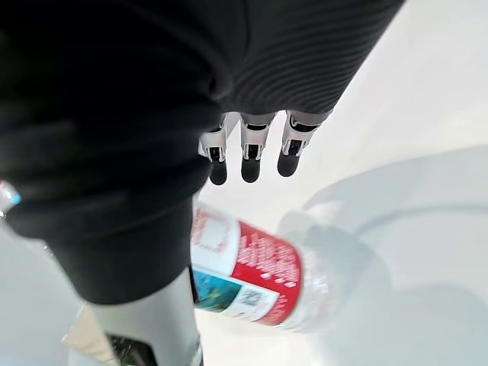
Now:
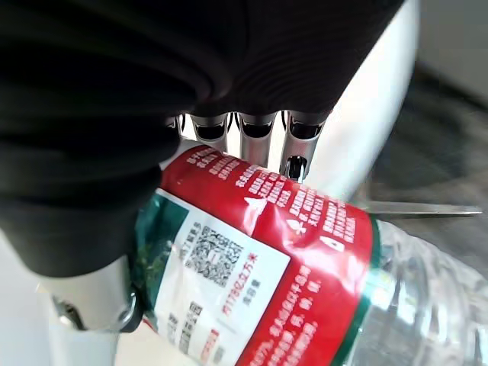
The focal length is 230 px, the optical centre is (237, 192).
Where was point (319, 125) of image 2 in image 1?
on the gripper
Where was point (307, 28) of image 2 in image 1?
on the gripper
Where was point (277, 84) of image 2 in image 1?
on the gripper
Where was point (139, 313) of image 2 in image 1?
on the gripper
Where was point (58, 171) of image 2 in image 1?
on the gripper
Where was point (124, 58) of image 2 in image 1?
on the gripper
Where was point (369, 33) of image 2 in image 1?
on the gripper
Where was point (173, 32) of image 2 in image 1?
on the gripper
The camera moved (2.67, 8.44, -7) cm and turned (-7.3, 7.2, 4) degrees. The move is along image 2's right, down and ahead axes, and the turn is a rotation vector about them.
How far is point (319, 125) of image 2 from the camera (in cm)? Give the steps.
Same point in image 1: it moves with the camera, so can't triangulate
Depth ~ 10.5 cm
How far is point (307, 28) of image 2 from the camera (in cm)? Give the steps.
Same point in image 1: it moves with the camera, so can't triangulate
Depth ~ 4.9 cm
